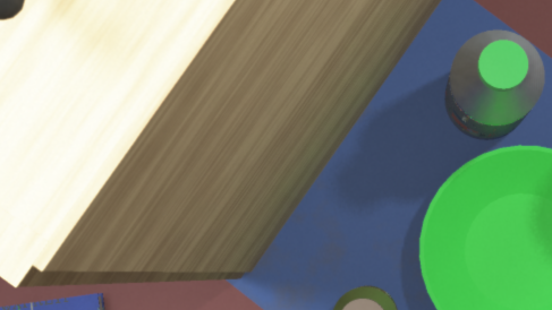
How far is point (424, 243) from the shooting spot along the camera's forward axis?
0.893m

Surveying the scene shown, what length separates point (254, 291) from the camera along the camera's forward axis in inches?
36.44

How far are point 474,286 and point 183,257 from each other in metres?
0.353

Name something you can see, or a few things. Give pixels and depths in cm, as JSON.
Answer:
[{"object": "plate", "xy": [526, 251], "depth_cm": 90.5}]

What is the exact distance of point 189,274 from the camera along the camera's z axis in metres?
0.689

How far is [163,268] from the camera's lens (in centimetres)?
58.0

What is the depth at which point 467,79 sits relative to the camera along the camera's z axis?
0.801 metres

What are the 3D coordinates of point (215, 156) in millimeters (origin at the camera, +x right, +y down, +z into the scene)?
(-24, 1, 523)

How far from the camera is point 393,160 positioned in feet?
3.034

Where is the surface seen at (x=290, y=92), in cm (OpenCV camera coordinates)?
(0.7, -2.9, 58.8)

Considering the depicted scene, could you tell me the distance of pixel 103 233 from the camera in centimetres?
43.0

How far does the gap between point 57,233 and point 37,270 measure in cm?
1.8

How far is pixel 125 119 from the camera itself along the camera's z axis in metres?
0.389
